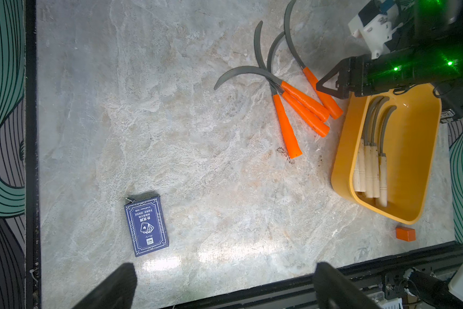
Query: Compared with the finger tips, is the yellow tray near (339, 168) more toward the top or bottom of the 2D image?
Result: The yellow tray near (339, 168) is closer to the top edge than the finger tips.
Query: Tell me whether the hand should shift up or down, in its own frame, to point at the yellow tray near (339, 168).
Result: To aim directly at the yellow tray near (339, 168), the end effector must shift, in its own frame, down.
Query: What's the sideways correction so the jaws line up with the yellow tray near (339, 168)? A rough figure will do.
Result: Seen from the wrist camera, the yellow tray near (339, 168) is offset from the fingertips by 28 cm right.
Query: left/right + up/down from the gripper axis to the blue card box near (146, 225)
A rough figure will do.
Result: The alignment correction needed for the blue card box near (146, 225) in the gripper's own frame is 14 cm left and 15 cm down.
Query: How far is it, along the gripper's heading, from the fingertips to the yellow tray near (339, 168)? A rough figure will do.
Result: Along the gripper's pointing direction, the yellow tray near (339, 168) lies ahead of the fingertips by 32 cm.
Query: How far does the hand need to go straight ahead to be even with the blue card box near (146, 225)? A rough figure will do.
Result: Measured along the approach axis, the fingertips are short of the blue card box near (146, 225) by 19 cm.
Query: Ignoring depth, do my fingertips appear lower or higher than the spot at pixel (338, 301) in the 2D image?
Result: In the 2D image, the fingertips appear higher than the spot at pixel (338, 301).
